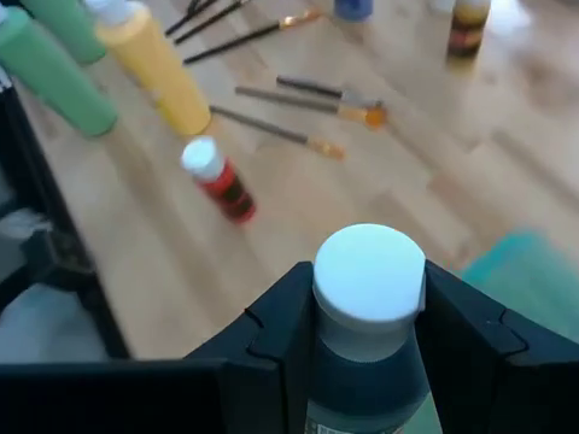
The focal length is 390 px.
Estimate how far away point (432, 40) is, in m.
0.452
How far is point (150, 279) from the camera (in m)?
0.374
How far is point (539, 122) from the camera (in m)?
0.389
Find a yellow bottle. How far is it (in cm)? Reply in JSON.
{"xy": [128, 30], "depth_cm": 31.9}
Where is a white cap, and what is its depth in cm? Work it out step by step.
Position in the image: (369, 258)
Opposite edges: (369, 224), (369, 361)
Size in the image = 361 − 224 = 137 px
Real size ≈ 3.2 cm
Distance from the camera = focal length × real size / size in the image = 390 × 3.2 / 137 = 9.1 cm
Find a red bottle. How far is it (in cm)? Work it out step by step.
Position in the image: (204, 162)
Opposite edges: (205, 190), (233, 170)
Size in the image = √((233 − 205)² + (190 − 170)²) = 34 px
Real size ≈ 2.8 cm
Distance from the camera = focal length × real size / size in the image = 390 × 2.8 / 34 = 32.1 cm
